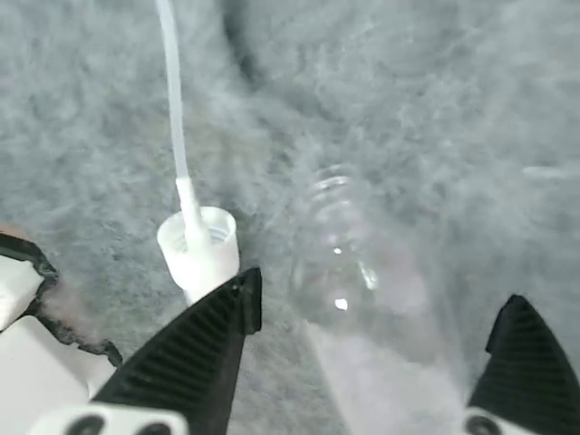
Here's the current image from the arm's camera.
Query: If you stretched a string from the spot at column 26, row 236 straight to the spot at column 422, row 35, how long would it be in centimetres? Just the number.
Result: 16.0
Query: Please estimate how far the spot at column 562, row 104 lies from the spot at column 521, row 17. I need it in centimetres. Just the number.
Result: 2.4
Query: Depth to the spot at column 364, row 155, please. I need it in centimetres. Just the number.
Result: 11.8
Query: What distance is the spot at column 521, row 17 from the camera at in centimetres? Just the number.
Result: 9.6
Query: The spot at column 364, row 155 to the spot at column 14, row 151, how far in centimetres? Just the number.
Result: 12.3
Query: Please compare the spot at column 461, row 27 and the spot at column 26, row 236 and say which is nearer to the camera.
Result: spot at column 461, row 27
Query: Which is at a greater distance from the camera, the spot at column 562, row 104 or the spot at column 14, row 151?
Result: spot at column 14, row 151
